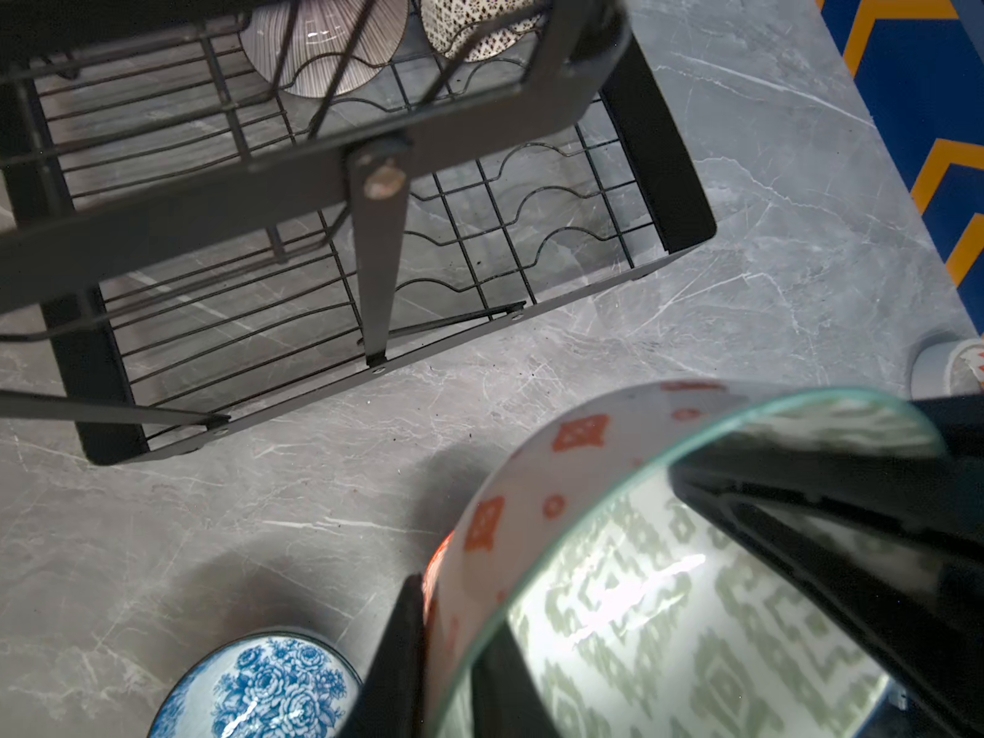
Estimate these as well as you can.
What left/right and up/down correction puts the blue floral bowl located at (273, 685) dead ahead of the jaws, in inches? Reply in plain English.
Slide 4.4 inches left and 8.1 inches down.

Horizontally speaking, is the dish rack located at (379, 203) right of the tool tip?
No.

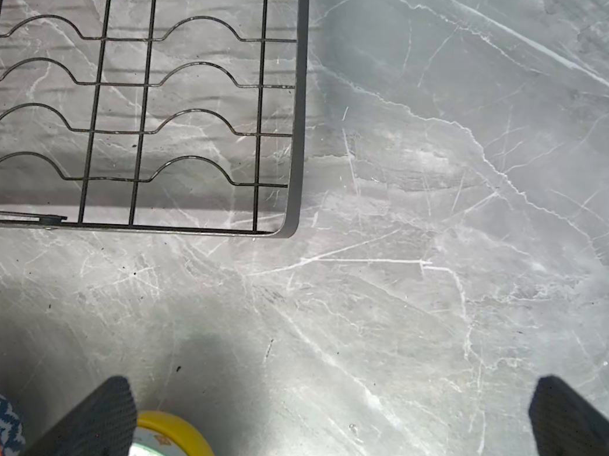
What left/right and up/down correction puts the yellow bowl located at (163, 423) dead ahead of the jaws, in inches? Reply in plain English.
Slide 4.1 inches left and 5.8 inches down.

Horizontally speaking, is the dish rack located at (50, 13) right of the tool tip?
No.

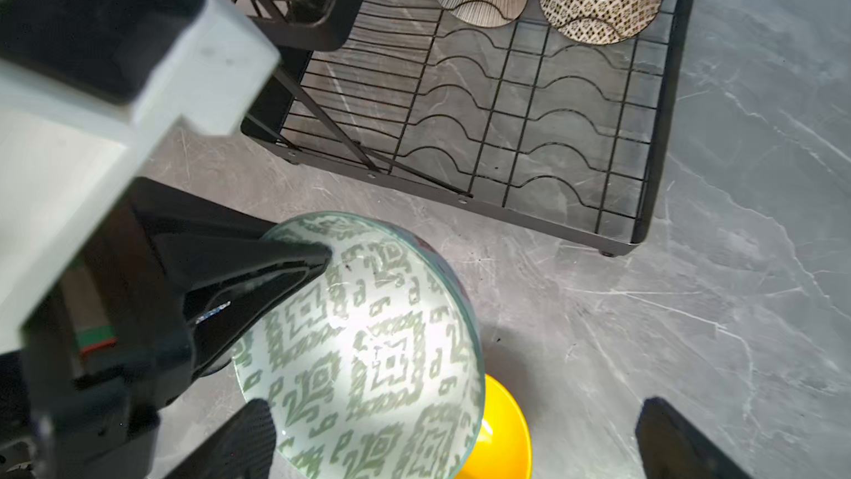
Horizontally speaking, is the rack located at (510, 123) right of the tool tip?
Yes.

